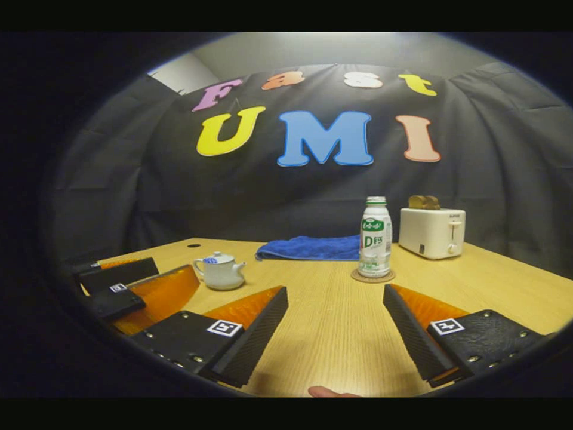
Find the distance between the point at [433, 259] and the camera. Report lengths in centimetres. 34.0 cm
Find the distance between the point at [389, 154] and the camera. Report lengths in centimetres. 55.1 cm
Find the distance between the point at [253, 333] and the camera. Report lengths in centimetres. 7.3 cm
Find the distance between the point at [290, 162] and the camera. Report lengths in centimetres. 64.3 cm
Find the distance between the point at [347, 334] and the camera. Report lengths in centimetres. 15.4 cm
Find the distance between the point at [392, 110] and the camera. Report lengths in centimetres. 52.0 cm
